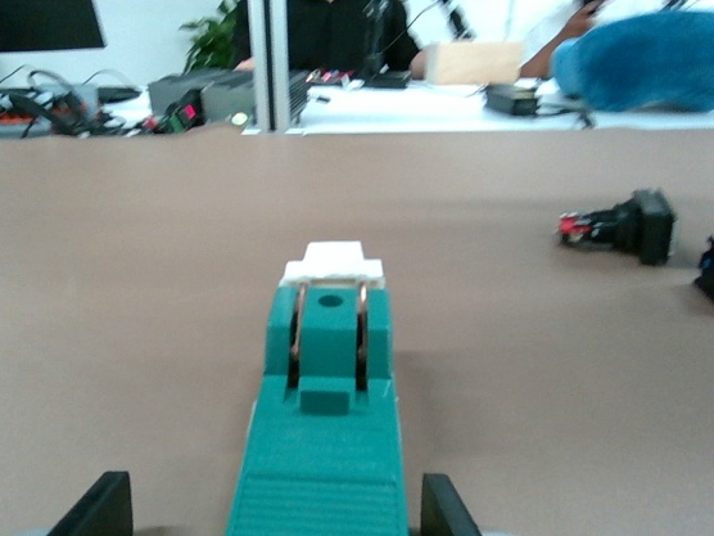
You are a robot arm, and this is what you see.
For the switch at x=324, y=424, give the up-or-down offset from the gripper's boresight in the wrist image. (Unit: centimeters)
up by 3 cm
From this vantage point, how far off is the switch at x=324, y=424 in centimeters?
14 cm
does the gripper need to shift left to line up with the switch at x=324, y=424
nope
